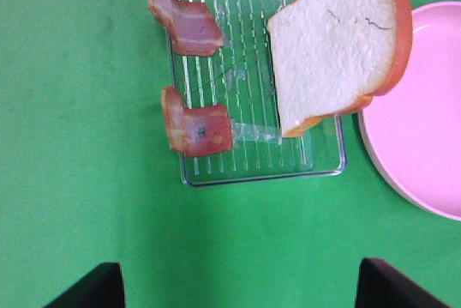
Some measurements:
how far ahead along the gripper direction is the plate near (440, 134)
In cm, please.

30.3 cm.

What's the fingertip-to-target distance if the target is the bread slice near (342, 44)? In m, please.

0.242 m.

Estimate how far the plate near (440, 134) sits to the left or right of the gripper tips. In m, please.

0.202 m right.

